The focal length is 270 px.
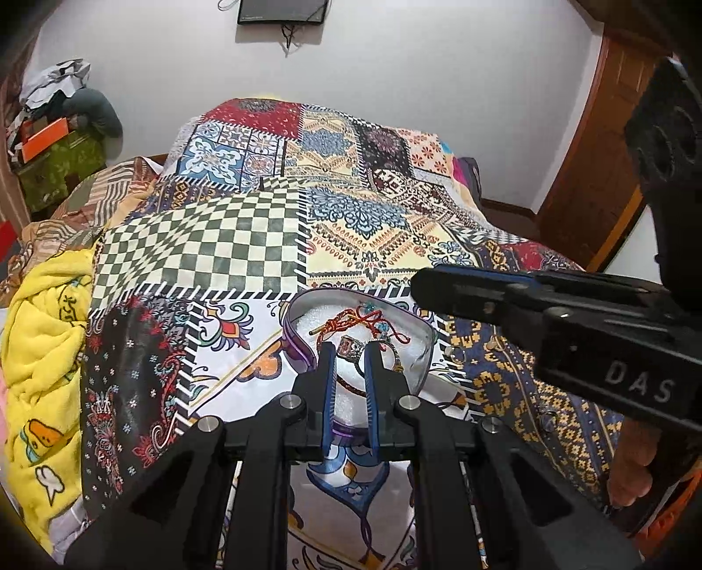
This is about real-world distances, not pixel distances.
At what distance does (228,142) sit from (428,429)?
592 millimetres

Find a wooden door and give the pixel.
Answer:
(606, 139)

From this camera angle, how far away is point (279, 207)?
0.826 feet

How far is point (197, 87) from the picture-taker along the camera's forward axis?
912mm

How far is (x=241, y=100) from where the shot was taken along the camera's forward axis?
1.812 feet

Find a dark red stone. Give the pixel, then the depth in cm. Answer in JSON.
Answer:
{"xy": [348, 347], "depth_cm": 16.7}

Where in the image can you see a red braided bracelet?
(351, 322)

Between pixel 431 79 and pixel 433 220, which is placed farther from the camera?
pixel 431 79

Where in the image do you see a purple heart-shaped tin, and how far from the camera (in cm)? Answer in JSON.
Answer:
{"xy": [294, 338], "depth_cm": 15.4}

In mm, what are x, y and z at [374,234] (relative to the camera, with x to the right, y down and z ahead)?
(21, -46, 254)

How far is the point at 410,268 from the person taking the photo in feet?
0.776

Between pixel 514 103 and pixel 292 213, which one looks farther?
pixel 514 103

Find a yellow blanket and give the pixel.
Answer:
[39,352]

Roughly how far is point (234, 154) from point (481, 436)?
576mm

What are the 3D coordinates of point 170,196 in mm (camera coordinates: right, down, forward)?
(-302, -143, 356)

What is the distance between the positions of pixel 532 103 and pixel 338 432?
6.742 feet

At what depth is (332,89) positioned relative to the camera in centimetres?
110.7

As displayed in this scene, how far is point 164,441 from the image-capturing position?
0.387 ft

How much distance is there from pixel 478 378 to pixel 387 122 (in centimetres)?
146.2

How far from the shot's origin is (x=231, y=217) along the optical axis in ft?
0.756

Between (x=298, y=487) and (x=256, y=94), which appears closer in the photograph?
(x=298, y=487)

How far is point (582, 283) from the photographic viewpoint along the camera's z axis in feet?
0.309
